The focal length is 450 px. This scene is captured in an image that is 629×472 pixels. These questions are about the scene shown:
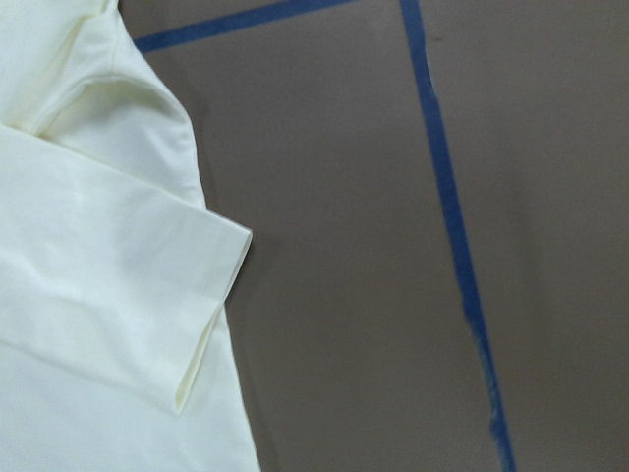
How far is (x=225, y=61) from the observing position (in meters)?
0.266

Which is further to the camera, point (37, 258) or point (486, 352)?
point (37, 258)

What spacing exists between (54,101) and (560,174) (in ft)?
0.940

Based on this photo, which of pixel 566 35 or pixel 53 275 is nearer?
pixel 566 35

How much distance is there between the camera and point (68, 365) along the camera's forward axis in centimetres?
26.9

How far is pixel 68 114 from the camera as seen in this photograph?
0.269m

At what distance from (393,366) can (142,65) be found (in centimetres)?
21.9

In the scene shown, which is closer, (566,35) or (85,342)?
(566,35)

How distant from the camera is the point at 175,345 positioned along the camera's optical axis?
26.0cm

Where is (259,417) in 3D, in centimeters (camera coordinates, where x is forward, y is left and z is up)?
(26.0, 3.2, -10.5)

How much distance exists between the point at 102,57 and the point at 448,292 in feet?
0.757

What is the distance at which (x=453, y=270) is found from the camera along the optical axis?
0.250 metres

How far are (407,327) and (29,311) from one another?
0.223 metres

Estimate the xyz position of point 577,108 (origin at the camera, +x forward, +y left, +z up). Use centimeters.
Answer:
(24.5, -14.1, 6.8)

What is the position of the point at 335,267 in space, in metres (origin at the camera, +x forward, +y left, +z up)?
(0.257, -0.011, -0.019)

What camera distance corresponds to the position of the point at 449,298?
25.0cm

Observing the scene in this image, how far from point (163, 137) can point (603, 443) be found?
11.61 inches

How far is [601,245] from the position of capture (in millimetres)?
243

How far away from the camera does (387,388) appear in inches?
9.92

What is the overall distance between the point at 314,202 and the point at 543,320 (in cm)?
14.1

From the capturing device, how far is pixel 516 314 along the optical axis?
0.809 feet
